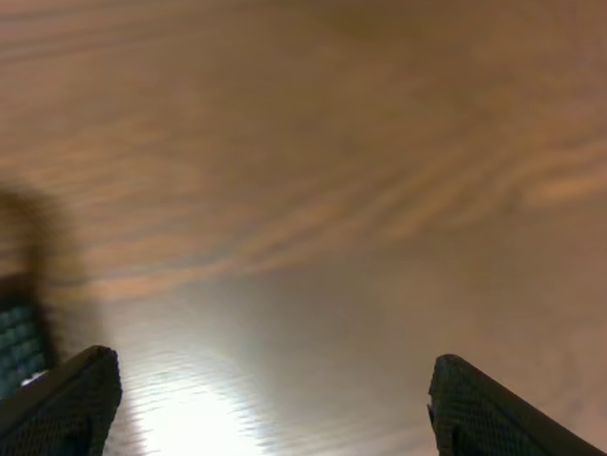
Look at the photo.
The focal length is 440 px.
Work out how far the spot at pixel (x=510, y=372) is from the camera's viewpoint. In mm, please.
352

The spot at pixel (x=559, y=38) and the spot at pixel (x=510, y=372): distance, in mm?
257

Could you estimate how far the spot at pixel (x=404, y=181) is from the camera, in mm?
339

